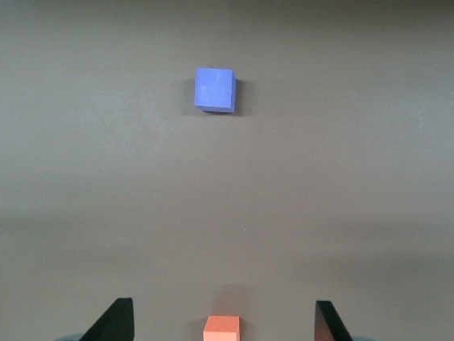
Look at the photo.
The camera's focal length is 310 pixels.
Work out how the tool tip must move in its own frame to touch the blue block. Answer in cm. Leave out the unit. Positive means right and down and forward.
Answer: [-3.6, -19.6, +35.6]
